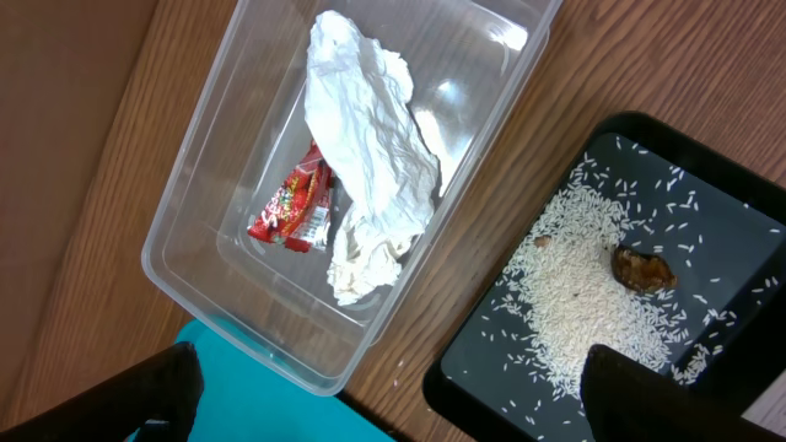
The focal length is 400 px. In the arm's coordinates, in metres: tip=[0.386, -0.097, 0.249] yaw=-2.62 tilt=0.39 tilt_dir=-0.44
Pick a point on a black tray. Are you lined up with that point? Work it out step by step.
Black tray: at (468, 397)
Spot straight below the gripper: (459, 228)
Offset right in the image ≈ 0.013 m
Offset up in the image ≈ -0.150 m
Image right, in the arm's axes = (cos(yaw), sin(yaw)) = (cos(-2.62), sin(-2.62)) = (-0.867, -0.498)
Image up, in the arm's axes = (-sin(yaw), cos(yaw)) = (0.498, -0.867)
Move = offset right × image right + offset up × image up = 0.013 × (-0.867, -0.498) + (-0.150) × (0.498, -0.867) = (-0.086, 0.124) m
Target = tip + move = (0.386, -0.097) + (-0.086, 0.124) = (0.300, 0.027) m
Length of the move = √((-0.086)² + 0.124²) = 0.151 m
Lined up (within 0.02 m)? 0.151 ≥ 0.02, so no
